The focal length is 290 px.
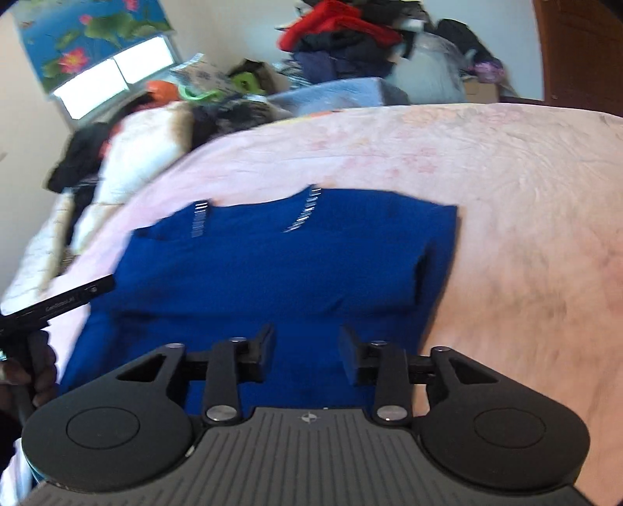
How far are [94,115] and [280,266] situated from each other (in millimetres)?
2290

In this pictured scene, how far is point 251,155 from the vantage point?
501mm

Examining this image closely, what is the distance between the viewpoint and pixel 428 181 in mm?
291

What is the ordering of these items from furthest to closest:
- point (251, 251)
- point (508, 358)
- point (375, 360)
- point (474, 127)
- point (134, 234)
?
point (134, 234) > point (474, 127) > point (251, 251) > point (508, 358) > point (375, 360)

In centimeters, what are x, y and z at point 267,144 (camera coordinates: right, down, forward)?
(-8.2, -22.4, 52.5)

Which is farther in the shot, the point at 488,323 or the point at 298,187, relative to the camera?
the point at 298,187

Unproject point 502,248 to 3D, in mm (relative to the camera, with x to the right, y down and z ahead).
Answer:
(160, -9, 201)

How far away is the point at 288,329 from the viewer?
0.211 metres

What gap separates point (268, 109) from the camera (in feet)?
2.287

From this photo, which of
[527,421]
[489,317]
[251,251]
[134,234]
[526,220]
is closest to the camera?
[527,421]

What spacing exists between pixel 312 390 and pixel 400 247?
0.431 feet

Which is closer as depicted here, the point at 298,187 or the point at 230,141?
the point at 298,187

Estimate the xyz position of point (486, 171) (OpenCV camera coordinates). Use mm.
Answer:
(199, -99, 270)

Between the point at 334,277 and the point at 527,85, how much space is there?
6.633 feet

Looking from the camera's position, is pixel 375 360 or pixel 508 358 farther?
pixel 508 358

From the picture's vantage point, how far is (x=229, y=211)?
0.378m

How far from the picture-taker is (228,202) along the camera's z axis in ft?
1.307

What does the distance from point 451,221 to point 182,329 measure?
0.882 feet

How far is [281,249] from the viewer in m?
0.276

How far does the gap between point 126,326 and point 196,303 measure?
10.8 cm

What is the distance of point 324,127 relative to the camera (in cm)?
49.6

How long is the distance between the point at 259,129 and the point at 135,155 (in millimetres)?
349

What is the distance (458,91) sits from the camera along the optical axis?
126.9cm
